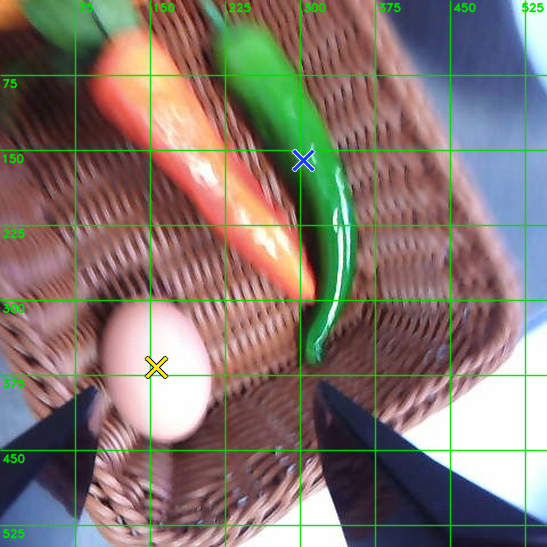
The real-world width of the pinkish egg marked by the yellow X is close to 4.4 centimetres.
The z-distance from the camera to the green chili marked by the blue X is 23.8 centimetres.
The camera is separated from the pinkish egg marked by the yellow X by 21.0 centimetres.
